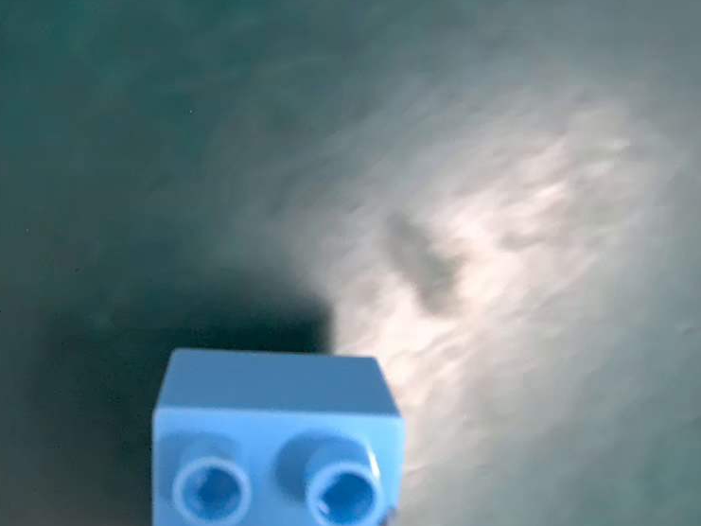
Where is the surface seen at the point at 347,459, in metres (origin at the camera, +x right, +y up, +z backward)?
(-0.001, -0.022, -0.077)

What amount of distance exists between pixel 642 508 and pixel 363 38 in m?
0.097

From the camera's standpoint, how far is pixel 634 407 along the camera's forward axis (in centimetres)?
12.2

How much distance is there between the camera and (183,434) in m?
0.077

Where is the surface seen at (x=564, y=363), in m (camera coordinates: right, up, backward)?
(0.036, -0.017, -0.116)

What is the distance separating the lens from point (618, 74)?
0.107 meters

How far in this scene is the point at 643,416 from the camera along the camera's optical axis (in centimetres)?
12.3

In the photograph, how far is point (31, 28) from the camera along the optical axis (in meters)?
0.084

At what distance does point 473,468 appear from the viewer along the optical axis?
0.381ft

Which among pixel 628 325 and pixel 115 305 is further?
pixel 628 325

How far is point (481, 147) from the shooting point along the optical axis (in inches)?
4.09

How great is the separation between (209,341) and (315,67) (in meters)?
0.043

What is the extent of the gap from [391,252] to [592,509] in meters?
0.062

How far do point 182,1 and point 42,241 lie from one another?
39mm

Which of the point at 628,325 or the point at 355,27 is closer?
the point at 355,27

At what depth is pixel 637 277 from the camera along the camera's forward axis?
116 millimetres

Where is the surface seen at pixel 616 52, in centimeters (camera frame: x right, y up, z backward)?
(4.1, 3.1, -10.6)

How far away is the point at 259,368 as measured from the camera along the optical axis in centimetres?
8.9

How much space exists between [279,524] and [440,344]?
0.042 meters

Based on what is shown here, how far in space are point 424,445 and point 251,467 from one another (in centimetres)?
4.3
